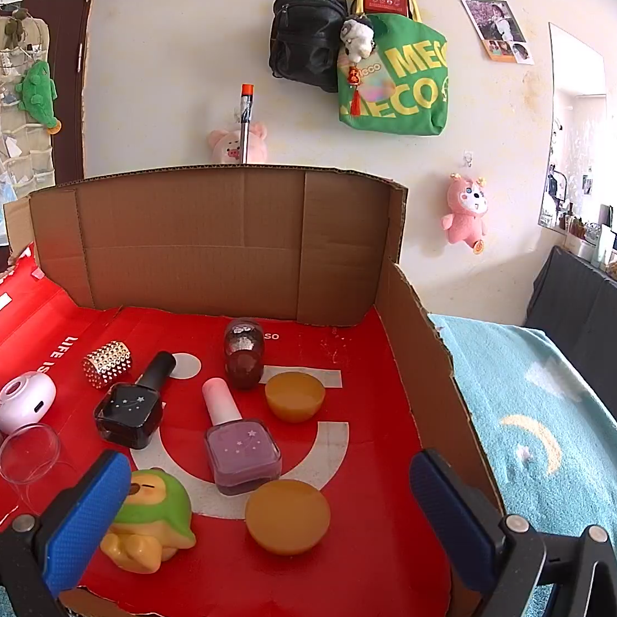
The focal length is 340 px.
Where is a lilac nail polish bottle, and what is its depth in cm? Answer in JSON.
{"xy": [241, 451], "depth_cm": 16.2}
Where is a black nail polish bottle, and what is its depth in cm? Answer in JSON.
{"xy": [128, 414], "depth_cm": 17.6}
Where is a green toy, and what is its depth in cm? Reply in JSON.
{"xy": [39, 109], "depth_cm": 65.3}
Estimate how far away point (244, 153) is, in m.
0.874
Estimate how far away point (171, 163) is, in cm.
103.0
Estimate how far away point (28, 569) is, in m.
0.046
